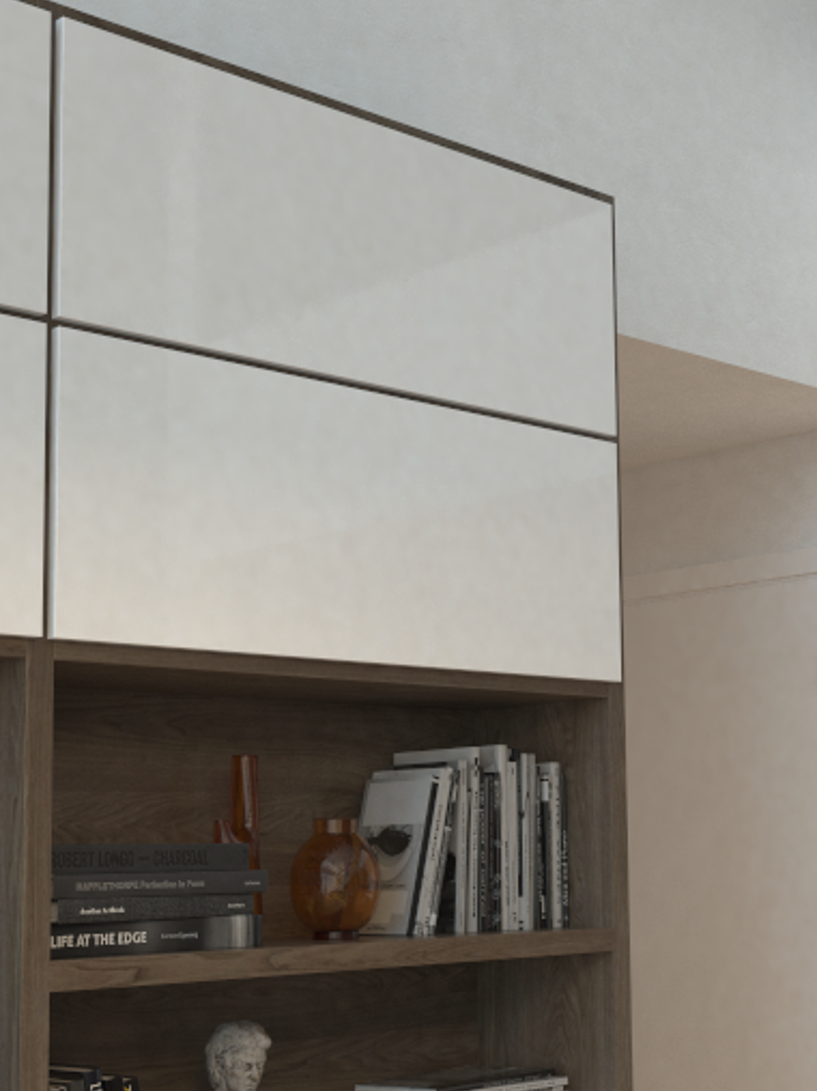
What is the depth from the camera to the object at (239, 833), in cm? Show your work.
Edges: (251, 755), (258, 914)
True size across the line of sight ~ 22.7 cm
Apparent size = sqrt((258 - 251)**2 + (914 - 755)**2) = 159 px
Focal length ~ 1910 px
Distance = focal length * true size / apparent size = 1910 * 22.7 / 159 = 272.7 cm
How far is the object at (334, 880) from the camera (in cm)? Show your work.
Edges: (334, 818), (334, 940)
True size across the line of sight ~ 17.4 cm
Apparent size = 940 - 818 = 122 px
Distance = focal length * true size / apparent size = 1910 * 17.4 / 122 = 272.4 cm
